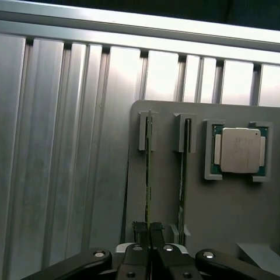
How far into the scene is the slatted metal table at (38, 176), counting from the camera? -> 23.4 cm from the camera.
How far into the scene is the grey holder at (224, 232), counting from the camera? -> 23.3 cm from the camera.
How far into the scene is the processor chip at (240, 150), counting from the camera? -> 22.1 cm from the camera.
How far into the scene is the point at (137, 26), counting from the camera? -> 23.9 cm from the camera.
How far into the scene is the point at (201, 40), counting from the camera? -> 24.4 cm from the camera.
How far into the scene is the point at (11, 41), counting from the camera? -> 23.5 cm from the camera.
